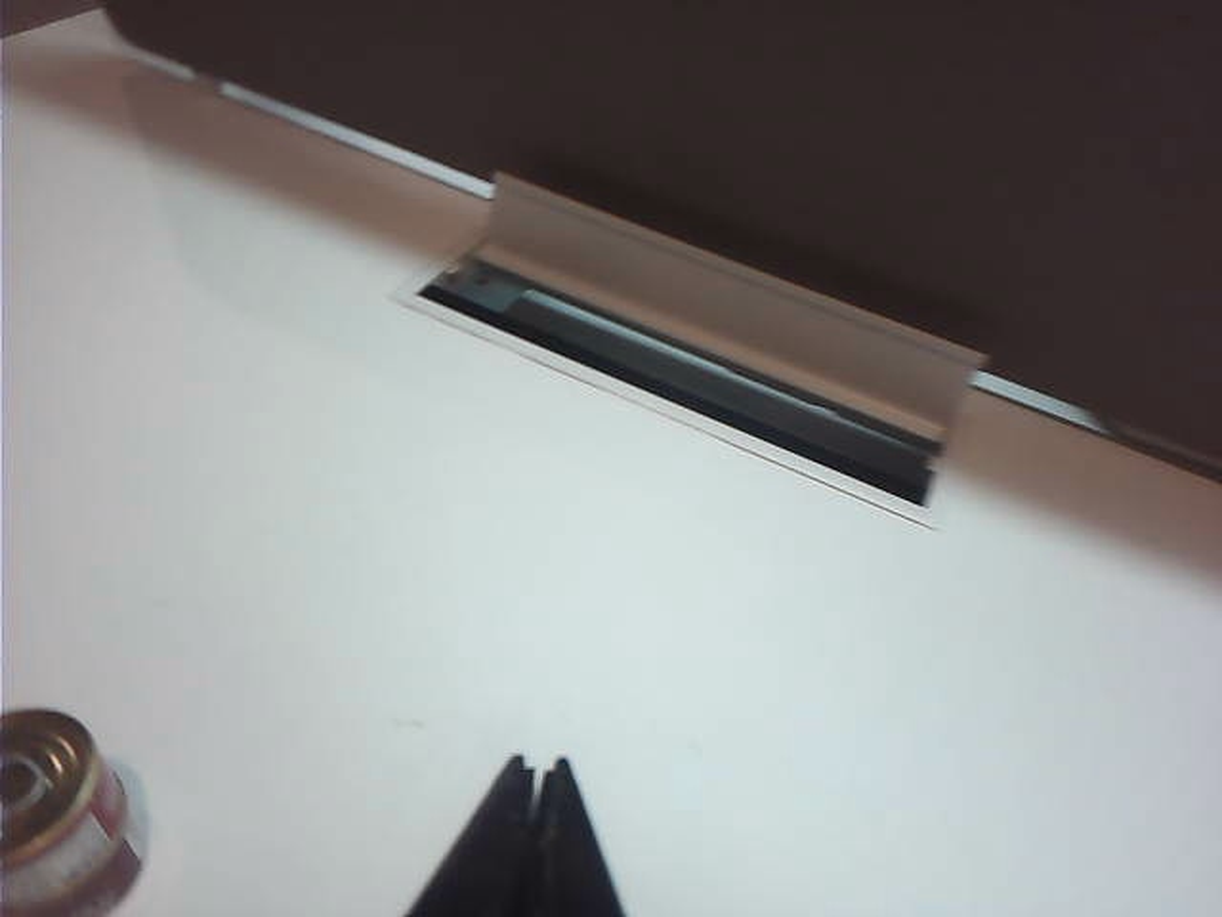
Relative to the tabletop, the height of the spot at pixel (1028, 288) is 95 millimeters.
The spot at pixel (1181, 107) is 222 millimeters above the tabletop.
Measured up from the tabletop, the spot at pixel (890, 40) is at 210 millimeters.
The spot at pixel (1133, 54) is 239 millimeters above the tabletop.
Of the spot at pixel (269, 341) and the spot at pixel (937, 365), the spot at pixel (269, 341) is lower.
